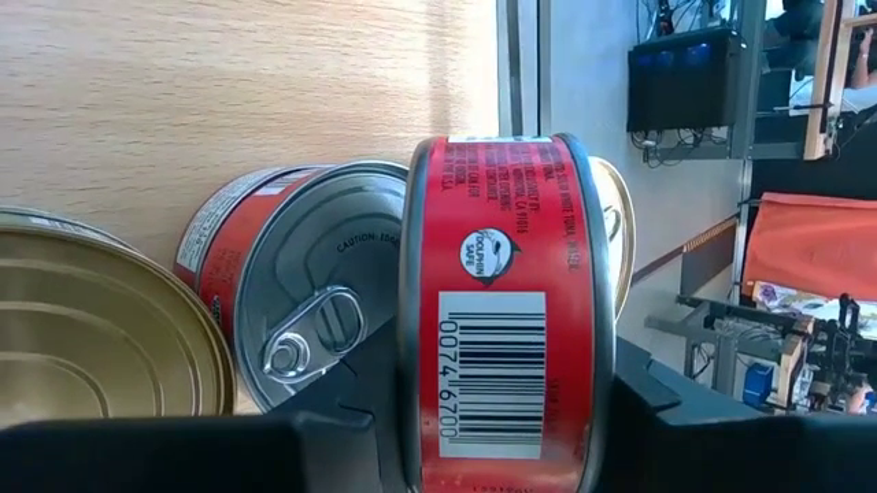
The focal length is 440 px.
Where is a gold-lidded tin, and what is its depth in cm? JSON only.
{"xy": [114, 351], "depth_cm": 9.6}
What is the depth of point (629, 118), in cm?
245.0
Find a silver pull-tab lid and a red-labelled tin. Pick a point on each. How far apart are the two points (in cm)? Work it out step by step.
Silver pull-tab lid: at (296, 355), depth ≈ 11.9 cm
Red-labelled tin: at (507, 317), depth ≈ 7.3 cm
Offset in the image plane ≈ 5.4 cm
Depth offset = 11.9 − 7.3 = 4.6 cm
Straight-line distance = √(offset in the image plane² + depth offset²) = √(5.4² + 4.6²) = 7.1 cm
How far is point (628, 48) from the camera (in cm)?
235.2
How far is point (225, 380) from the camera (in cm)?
11.1
